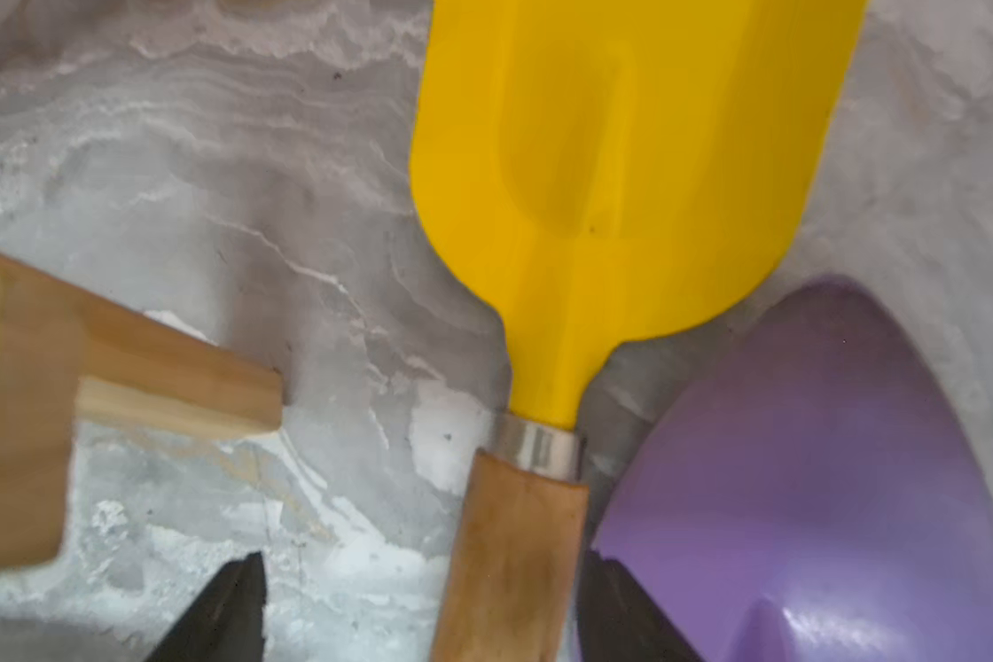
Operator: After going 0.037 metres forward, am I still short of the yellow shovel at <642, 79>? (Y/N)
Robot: Y.
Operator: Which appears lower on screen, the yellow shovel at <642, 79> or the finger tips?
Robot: The finger tips.
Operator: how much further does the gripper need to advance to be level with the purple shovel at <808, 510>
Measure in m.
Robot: 0.010
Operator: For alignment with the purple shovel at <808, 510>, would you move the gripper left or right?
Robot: right
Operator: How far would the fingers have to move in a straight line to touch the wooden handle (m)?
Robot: 0.015
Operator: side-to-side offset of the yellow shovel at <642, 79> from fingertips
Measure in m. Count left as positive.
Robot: -0.039
